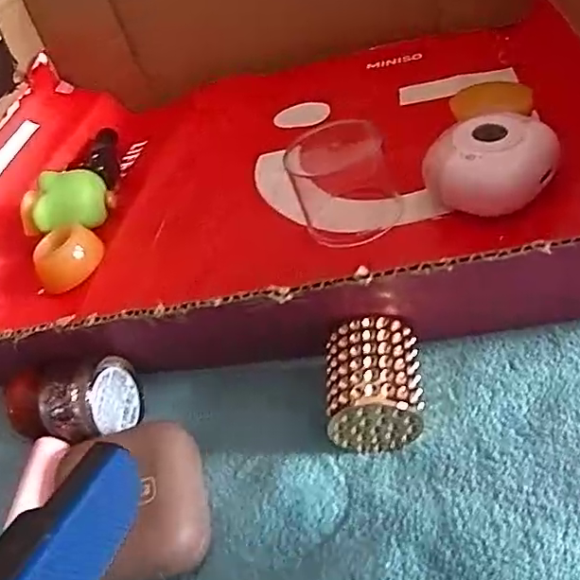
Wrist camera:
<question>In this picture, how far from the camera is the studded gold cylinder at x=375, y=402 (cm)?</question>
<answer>14.0 centimeters</answer>
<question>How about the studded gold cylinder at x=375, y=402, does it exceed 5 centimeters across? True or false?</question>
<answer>false</answer>
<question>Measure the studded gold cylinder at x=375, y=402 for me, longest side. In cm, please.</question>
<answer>3.7 centimeters</answer>
